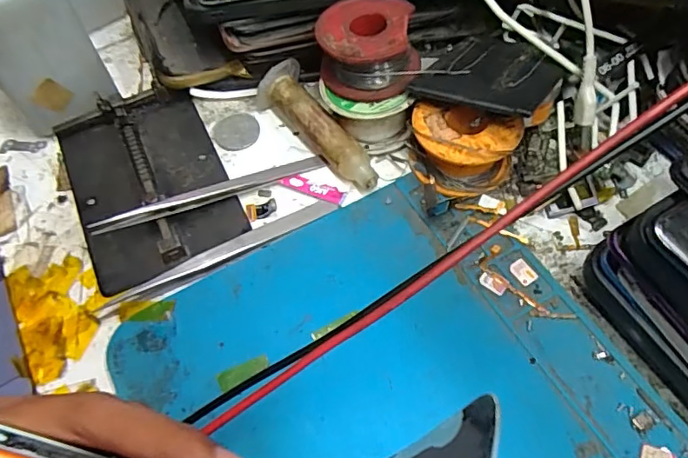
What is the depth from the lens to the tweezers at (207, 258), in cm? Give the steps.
Opposite edges: (96, 318), (327, 203)
Physical size across the line of sight ≈ 12.8 cm
Apparent size = √((327 - 96)² + (318 - 203)²) = 258 px
Focal length ≈ 520 px
Depth = focal length · physical size / apparent size = 520 · 12.8 / 258 = 25.8 cm
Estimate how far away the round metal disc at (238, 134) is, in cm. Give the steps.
Opposite edges: (210, 131), (260, 131)
Physical size across the line of sight ≈ 2.9 cm
Apparent size = 260 - 210 = 50 px
Depth = focal length · physical size / apparent size = 520 · 2.9 / 50 = 30.2 cm
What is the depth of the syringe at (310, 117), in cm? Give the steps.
Opposite edges: (269, 70), (364, 193)
Physical size across the line of sight ≈ 8.5 cm
Apparent size = √((364 - 269)² + (193 - 70)²) = 155 px
Depth = focal length · physical size / apparent size = 520 · 8.5 / 155 = 28.5 cm
